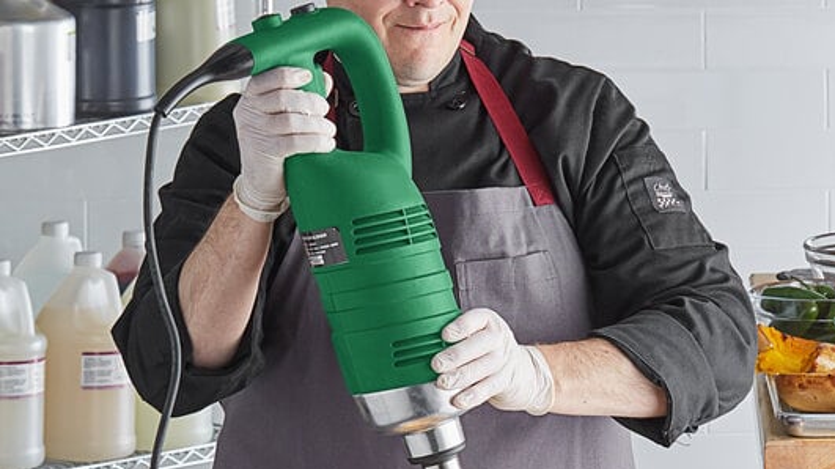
How wide does the white latex glove @ column 277, row 134 measure (m)? roughly 0.09 metres
depth of the white latex glove @ column 277, row 134
(in m) I'd estimate 2.57 metres.
